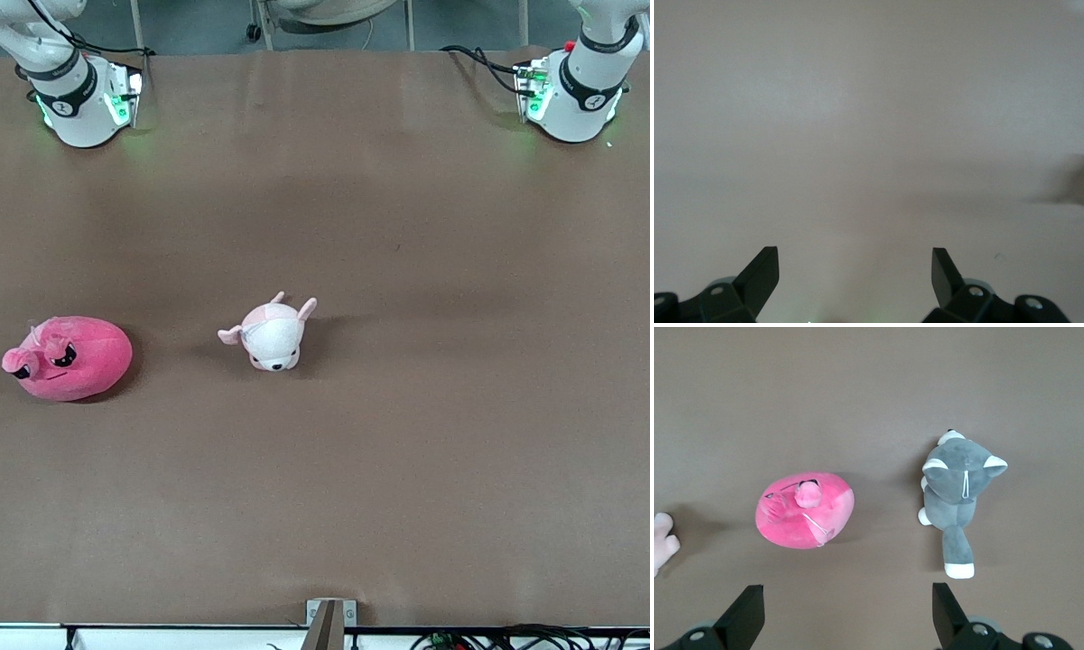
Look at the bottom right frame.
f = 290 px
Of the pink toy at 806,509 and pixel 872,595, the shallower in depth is the pink toy at 806,509.
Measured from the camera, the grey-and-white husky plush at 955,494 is 19.7 inches away.
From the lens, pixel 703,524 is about 25.4 inches away.
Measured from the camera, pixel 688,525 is 25.4 inches away.
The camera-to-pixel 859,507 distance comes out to 25.0 inches.
